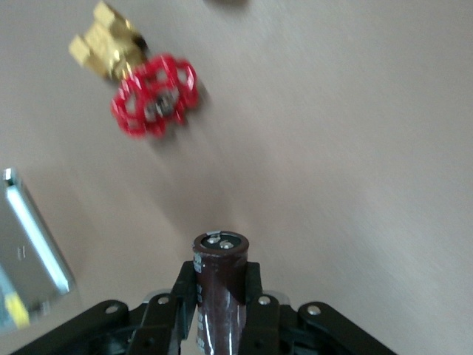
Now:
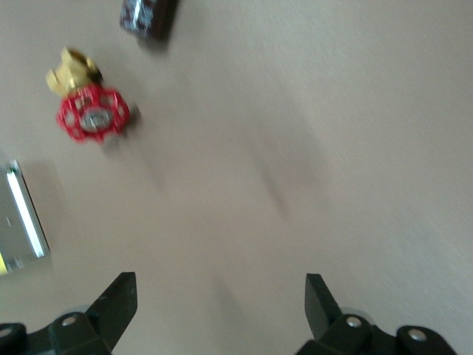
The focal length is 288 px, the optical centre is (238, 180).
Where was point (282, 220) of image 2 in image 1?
[404, 214]
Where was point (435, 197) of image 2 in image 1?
out of view
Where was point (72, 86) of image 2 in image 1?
[116, 58]
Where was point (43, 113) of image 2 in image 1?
[54, 100]
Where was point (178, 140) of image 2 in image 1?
[265, 126]
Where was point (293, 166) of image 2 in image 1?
[421, 149]
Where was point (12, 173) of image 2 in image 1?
[13, 187]
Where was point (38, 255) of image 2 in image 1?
[63, 292]
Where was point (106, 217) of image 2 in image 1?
[160, 232]
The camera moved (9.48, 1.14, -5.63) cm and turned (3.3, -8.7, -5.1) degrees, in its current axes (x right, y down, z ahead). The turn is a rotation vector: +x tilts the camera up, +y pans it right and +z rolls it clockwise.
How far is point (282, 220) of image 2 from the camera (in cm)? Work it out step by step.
In image 1: (404, 214)
Lens distortion: small
Corrected for the turn = (404, 214) rotated by (-3.3, 8.7, 5.1) degrees = (466, 254)
Parallax in x = 466 − 282 = 184 px
Pixels from centre = 466 − 238 = 228 px
Depth = (focal length × move right − pixels from centre × move ahead) / parallax = (288 × 9.48 − 228 × (-5.63)) / 184 = (2730.24 − (-1283.64)) / 184 = 4013.88 / 184 = 21.8 cm
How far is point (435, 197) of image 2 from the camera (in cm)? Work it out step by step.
In image 1: out of view, so can't triangulate
Depth by eye ≈ 18.5 cm
